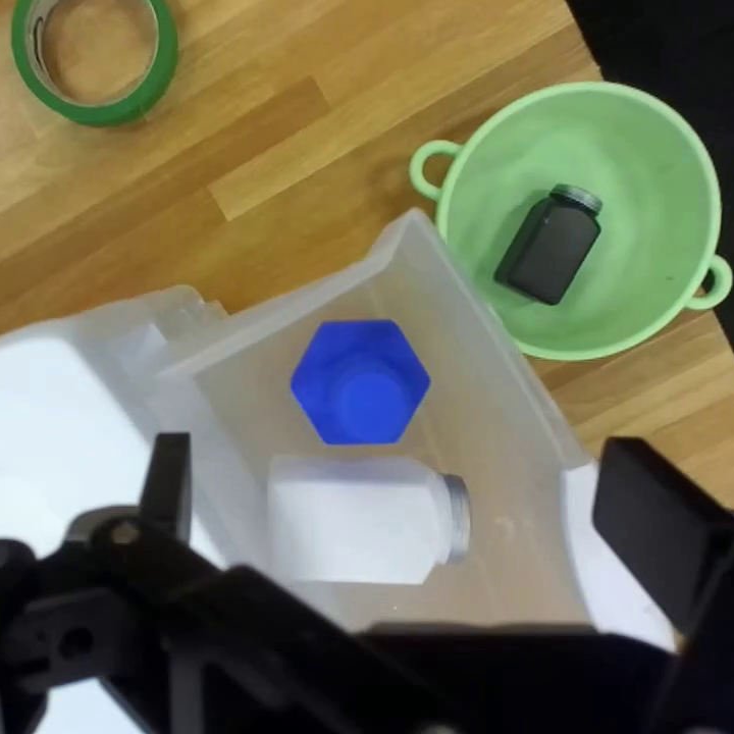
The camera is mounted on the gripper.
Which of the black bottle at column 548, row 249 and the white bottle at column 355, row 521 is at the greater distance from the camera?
The black bottle
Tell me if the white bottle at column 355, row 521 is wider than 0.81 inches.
Yep
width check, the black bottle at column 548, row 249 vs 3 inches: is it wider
Nope
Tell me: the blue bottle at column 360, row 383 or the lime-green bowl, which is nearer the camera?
The blue bottle
